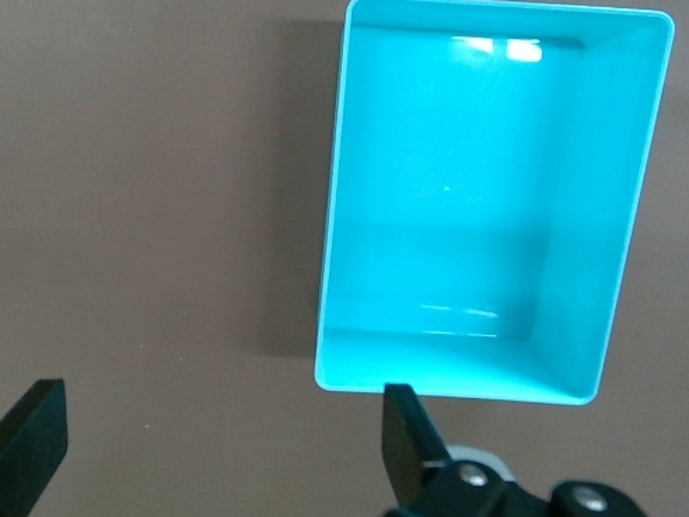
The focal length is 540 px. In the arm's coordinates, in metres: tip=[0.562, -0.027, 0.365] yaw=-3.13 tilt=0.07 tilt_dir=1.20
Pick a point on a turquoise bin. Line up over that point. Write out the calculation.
Turquoise bin: at (496, 119)
Where the gripper would land: (260, 190)
Error right in the image ~ 0.221 m
Error up in the image ~ 0.065 m
Image right, in the arm's axes = (cos(yaw), sin(yaw)) = (cos(-3.13), sin(-3.13)) = (-1.000, -0.012)
Image up, in the arm's axes = (-sin(yaw), cos(yaw)) = (0.012, -1.000)
Move = error right * image right + error up * image up = 0.221 * (-1.000, -0.012) + 0.065 * (0.012, -1.000) = (-0.220, -0.068) m
Target = tip + move = (0.562, -0.027) + (-0.220, -0.068) = (0.342, -0.095) m
Length of the move = sqrt((-0.220)**2 + (-0.068)**2) = 0.230 m
Already lined up (within 0.02 m)? 0.230 >= 0.02, so no
